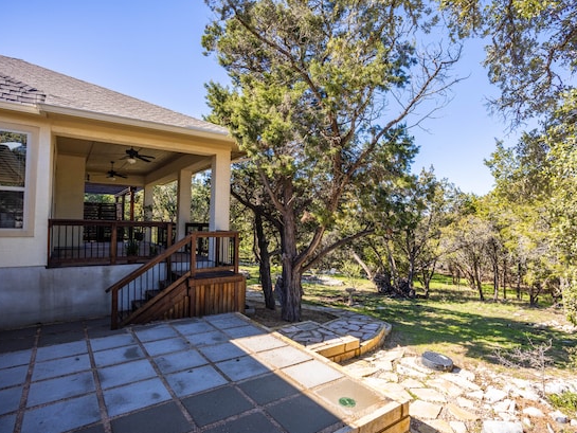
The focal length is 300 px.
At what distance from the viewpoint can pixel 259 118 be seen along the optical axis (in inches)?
252

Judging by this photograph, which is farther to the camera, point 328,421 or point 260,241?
point 260,241

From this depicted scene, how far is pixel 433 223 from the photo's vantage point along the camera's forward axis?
14.3m

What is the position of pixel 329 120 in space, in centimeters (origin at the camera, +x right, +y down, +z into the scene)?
(87, -201, 632)

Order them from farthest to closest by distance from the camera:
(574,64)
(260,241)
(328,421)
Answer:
(260,241) → (574,64) → (328,421)

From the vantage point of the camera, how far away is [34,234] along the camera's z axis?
5.83m

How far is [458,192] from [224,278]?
13.4m

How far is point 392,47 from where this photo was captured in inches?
253

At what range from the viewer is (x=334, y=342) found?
589 cm

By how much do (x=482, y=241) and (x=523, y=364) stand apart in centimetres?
1017

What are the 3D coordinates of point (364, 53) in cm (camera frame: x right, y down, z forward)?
(166, -352, 649)

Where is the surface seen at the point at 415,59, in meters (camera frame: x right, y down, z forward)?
(2.77, -3.40, 6.45)

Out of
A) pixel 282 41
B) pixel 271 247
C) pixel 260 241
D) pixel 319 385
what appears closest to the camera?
pixel 319 385

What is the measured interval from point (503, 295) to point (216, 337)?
1795cm

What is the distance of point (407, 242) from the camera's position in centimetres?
1481

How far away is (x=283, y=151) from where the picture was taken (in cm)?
659

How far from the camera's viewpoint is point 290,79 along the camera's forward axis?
7564 millimetres

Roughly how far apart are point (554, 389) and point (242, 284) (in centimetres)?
565

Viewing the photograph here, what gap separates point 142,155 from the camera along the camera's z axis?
9.01 meters

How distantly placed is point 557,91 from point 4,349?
31.2 feet

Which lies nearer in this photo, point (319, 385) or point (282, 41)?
point (319, 385)

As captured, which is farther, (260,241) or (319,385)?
(260,241)

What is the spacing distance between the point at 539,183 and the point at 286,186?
577 centimetres
